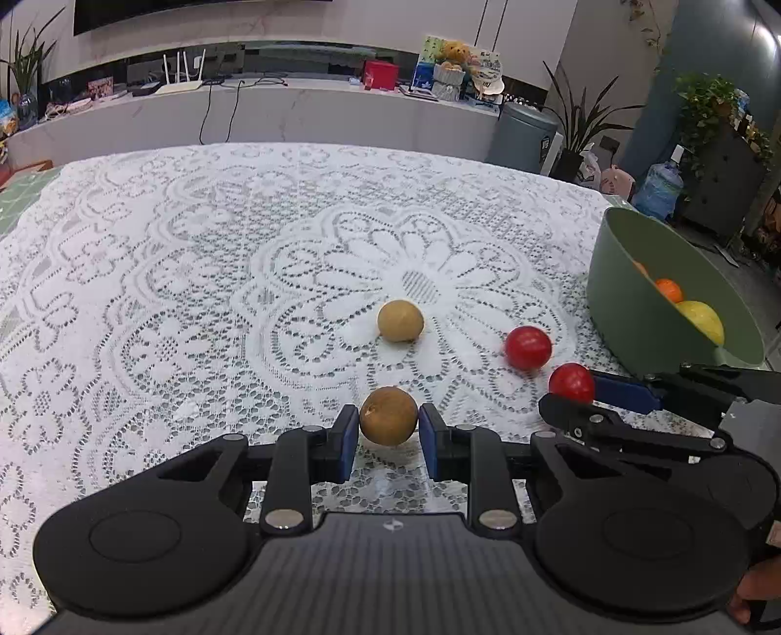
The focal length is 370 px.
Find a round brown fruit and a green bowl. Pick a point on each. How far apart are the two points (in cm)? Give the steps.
Round brown fruit: pixel (389, 415), depth ≈ 14.7 cm
Green bowl: pixel (630, 313), depth ≈ 21.3 cm
Offset in the image plane ≈ 17.2 cm
Depth offset = 21.3 - 14.7 = 6.6 cm
Total distance = √(offset in the image plane² + depth offset²) = √(17.2² + 6.6²) = 18.4 cm
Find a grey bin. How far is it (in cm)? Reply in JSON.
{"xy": [525, 132], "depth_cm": 124.7}
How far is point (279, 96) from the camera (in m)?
1.164
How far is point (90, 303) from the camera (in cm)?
19.3
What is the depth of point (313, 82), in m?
1.251
